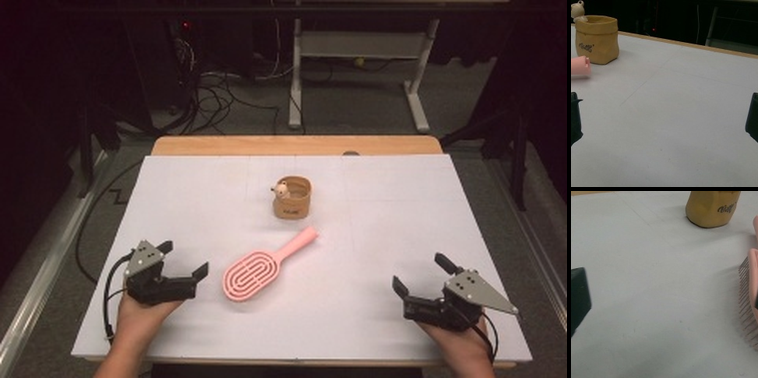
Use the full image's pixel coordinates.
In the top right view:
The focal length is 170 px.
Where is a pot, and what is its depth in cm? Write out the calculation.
Location: (597, 40)
Opposite edges: (576, 39), (617, 39)
Size in pixels = 617 − 576 = 41 px
True size ≈ 7.6 cm
Distance = focal length × true size / size in pixels = 170 × 7.6 / 41 = 31.5 cm
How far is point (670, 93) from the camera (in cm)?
25.0
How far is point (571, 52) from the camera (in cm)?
37.2
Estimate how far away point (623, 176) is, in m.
0.144
